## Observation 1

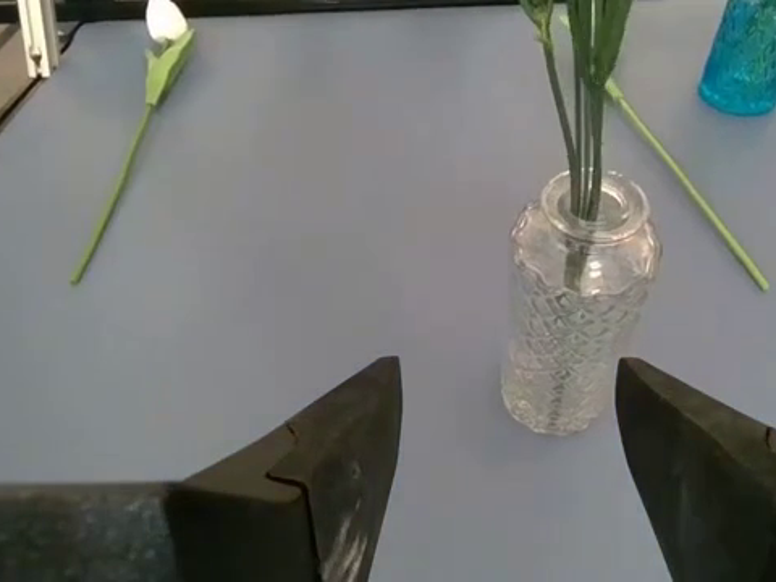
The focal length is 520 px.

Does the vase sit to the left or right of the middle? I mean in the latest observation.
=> right
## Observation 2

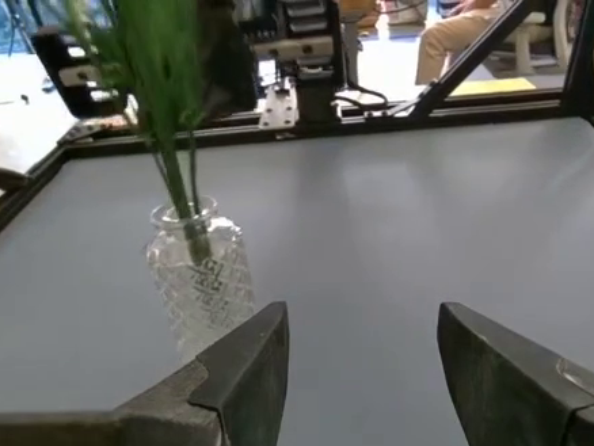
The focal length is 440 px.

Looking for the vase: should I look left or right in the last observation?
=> left
